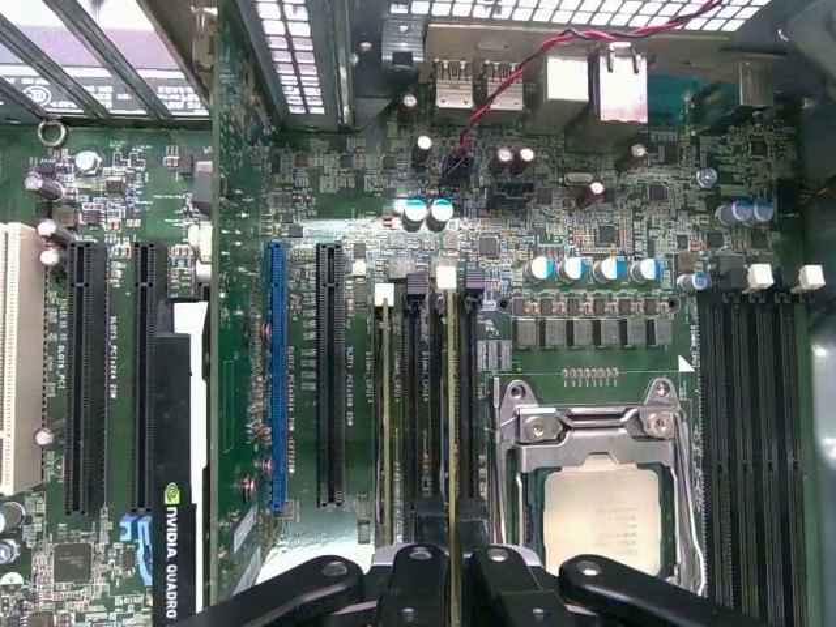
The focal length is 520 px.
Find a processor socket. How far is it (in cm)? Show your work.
Position in the image: (602, 497)
Endpoints: (493, 485), (692, 485)
Size in pixels = 692 - 493 = 199 px
Real size ≈ 7.5 cm
Distance = focal length · real size / size in pixels = 520 · 7.5 / 199 = 19.6 cm
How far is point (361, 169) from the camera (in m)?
0.189
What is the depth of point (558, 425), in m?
0.188
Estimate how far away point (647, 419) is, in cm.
19.0
